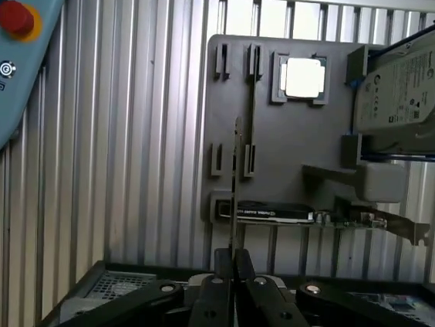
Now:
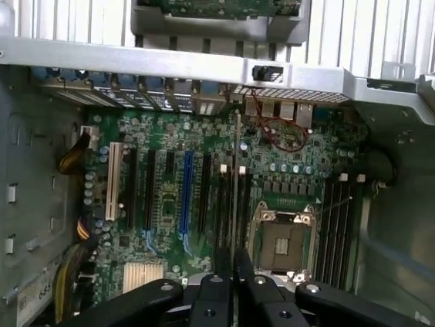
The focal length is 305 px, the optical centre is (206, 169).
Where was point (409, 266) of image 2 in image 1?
out of view
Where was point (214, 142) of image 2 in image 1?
out of view
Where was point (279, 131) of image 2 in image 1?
out of view
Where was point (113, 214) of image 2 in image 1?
out of view
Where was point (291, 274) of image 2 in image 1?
out of view
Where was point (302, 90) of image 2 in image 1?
out of view
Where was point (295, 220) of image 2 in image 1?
out of view
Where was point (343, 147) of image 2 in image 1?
out of view
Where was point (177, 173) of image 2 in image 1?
out of view
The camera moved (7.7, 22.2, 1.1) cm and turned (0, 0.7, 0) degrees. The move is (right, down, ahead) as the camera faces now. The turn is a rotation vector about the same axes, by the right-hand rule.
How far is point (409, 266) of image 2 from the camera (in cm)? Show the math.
In image 1: out of view, so can't triangulate
Depth ≈ 28.0 cm
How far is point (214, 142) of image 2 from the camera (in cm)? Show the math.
In image 1: out of view, so can't triangulate
Depth ≈ 34.7 cm
